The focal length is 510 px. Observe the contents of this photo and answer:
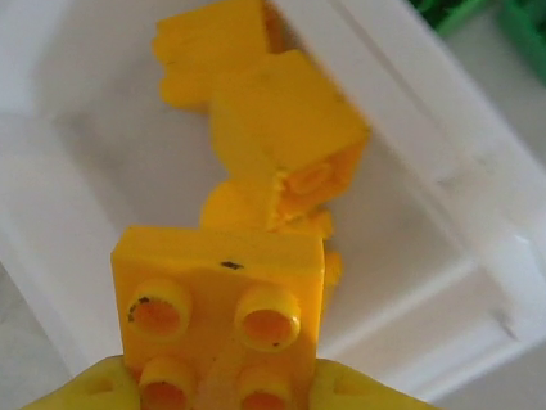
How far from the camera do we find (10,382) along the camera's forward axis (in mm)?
244

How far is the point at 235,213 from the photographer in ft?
0.553

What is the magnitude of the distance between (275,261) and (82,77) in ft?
0.457

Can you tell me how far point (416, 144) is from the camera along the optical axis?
0.388ft

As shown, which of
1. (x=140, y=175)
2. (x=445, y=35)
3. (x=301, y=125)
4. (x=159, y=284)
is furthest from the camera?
(x=140, y=175)

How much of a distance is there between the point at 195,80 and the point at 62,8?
0.163 feet

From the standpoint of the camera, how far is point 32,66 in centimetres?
16.0

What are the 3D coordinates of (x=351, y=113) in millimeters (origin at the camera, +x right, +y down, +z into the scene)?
(23, -27, 151)

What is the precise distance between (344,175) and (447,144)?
49 millimetres

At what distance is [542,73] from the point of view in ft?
0.550

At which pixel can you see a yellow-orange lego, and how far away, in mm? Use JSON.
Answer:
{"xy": [220, 303], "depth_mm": 72}

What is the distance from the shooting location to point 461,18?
16.9cm

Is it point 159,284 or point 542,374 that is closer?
point 159,284

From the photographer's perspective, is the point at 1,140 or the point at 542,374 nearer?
the point at 1,140

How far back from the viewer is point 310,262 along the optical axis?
72 mm

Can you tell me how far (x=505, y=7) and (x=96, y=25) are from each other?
0.426 ft

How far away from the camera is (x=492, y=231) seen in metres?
0.116

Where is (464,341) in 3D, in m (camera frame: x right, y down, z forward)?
(0.058, 0.041, 0.159)
